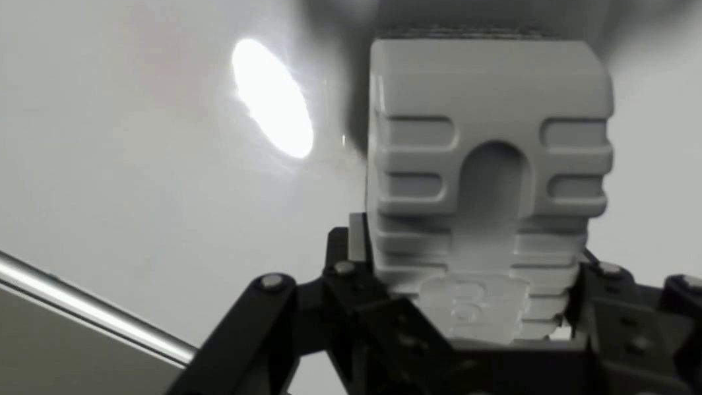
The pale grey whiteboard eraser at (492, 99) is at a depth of 10.5 centimetres.
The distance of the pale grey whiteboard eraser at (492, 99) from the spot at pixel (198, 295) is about 23.7 centimetres.
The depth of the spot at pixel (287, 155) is 19.7 centimetres.
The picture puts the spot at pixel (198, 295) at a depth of 28.6 centimetres.
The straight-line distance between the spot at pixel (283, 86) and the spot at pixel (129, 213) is 11.4 centimetres.
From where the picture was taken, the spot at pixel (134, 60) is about 16.6 centimetres away.
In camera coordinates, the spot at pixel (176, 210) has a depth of 22.6 centimetres.
